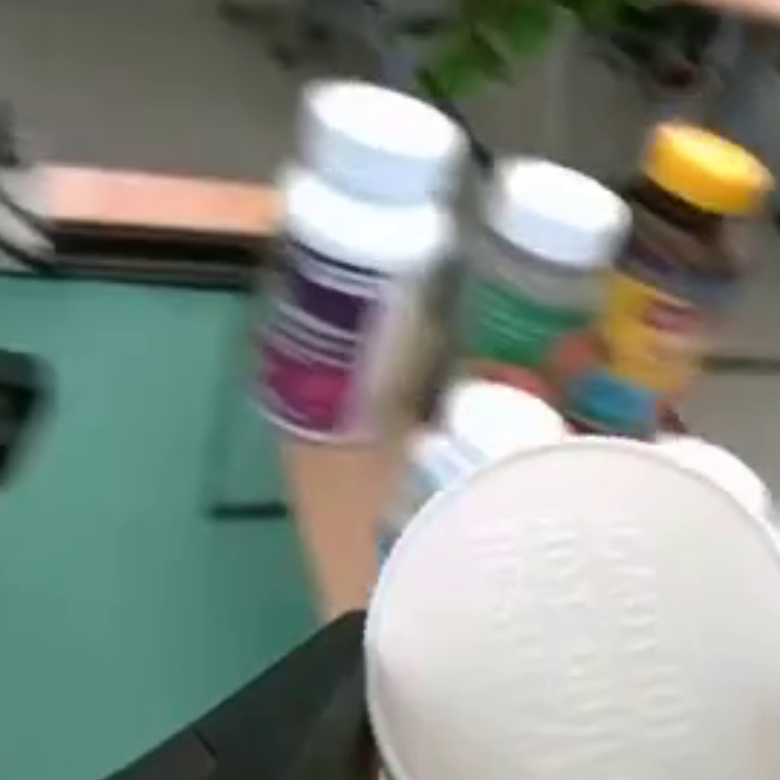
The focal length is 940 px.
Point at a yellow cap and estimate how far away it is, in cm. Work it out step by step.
Pixel: (697, 163)
Edges: (651, 143), (760, 197)
Apparent size = √((760 - 651)² + (197 - 143)²) = 122 px
Actual size ≈ 5.0 cm
Depth = focal length × actual size / apparent size = 940 × 5.0 / 122 = 38.5 cm
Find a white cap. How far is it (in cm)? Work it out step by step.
Pixel: (559, 215)
Edges: (493, 193), (622, 236)
Apparent size = √((622 - 493)² + (236 - 193)²) = 136 px
Actual size ≈ 5.2 cm
Depth = focal length × actual size / apparent size = 940 × 5.2 / 136 = 35.9 cm
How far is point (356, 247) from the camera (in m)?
0.324
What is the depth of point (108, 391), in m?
0.573
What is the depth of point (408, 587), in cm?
9.0
